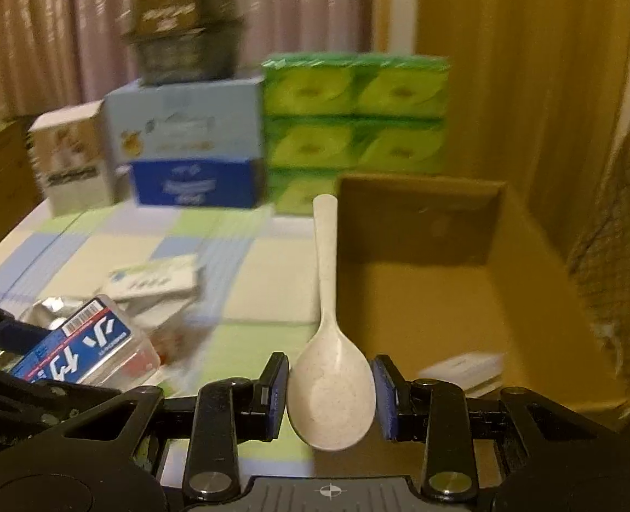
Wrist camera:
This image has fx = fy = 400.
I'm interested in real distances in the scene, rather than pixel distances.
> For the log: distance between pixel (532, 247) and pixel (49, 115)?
78.9 centimeters.
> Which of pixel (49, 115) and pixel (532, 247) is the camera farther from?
Pixel (49, 115).
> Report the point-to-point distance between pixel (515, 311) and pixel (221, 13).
56.5 centimeters.
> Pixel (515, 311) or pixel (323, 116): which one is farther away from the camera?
Pixel (323, 116).
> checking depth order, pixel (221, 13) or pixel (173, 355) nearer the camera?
Pixel (173, 355).
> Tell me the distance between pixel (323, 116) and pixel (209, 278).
27.2 centimeters.
